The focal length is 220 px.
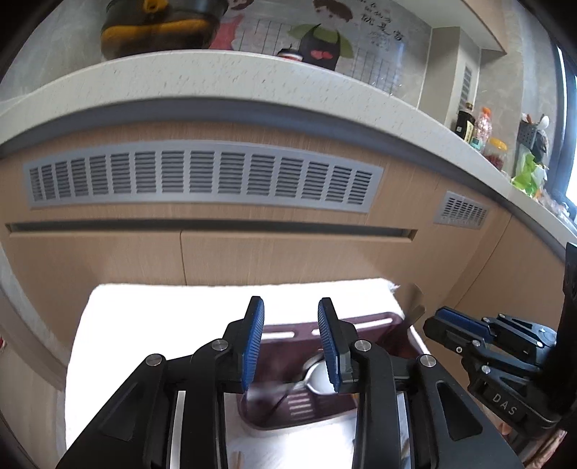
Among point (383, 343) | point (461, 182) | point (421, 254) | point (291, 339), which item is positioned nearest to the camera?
point (291, 339)

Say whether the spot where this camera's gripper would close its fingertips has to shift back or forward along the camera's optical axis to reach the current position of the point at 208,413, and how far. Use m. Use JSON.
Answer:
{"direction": "back", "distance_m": 0.088}

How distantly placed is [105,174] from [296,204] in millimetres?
274

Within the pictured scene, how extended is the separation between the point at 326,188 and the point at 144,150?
0.819 ft

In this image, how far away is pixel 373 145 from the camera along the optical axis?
28.3 centimetres

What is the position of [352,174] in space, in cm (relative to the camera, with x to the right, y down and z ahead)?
(9.2, -10.2, 30.3)

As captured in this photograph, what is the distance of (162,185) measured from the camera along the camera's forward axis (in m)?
0.242

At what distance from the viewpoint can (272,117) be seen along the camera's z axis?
23.3cm

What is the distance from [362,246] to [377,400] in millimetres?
364

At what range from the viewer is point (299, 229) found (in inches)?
13.76

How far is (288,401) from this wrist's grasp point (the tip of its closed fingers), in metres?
0.174

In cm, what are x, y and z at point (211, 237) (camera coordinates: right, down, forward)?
(-11.2, -0.9, 30.8)

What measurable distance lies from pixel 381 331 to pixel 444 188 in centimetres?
33.8

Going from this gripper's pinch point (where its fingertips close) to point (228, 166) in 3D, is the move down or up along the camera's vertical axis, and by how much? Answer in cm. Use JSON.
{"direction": "up", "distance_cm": 12.9}

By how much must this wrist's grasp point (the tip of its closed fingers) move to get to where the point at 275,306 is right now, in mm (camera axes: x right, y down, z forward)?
(-22, 65, 218)

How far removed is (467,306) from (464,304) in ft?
0.052

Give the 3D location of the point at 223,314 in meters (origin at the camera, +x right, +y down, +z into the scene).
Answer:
(-0.098, 0.104, 0.309)

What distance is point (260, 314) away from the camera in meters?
0.102

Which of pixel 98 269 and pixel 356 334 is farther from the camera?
pixel 98 269

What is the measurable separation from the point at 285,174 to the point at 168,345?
0.905 ft

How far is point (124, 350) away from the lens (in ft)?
0.685

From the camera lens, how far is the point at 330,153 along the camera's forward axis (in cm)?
27.8

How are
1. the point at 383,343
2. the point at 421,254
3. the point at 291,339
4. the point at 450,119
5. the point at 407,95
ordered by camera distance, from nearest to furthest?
the point at 291,339, the point at 383,343, the point at 421,254, the point at 450,119, the point at 407,95

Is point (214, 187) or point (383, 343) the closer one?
point (383, 343)

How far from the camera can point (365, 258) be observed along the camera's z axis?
41.4 cm

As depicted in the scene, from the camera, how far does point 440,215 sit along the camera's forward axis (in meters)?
0.408

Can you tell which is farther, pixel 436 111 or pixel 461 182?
pixel 436 111
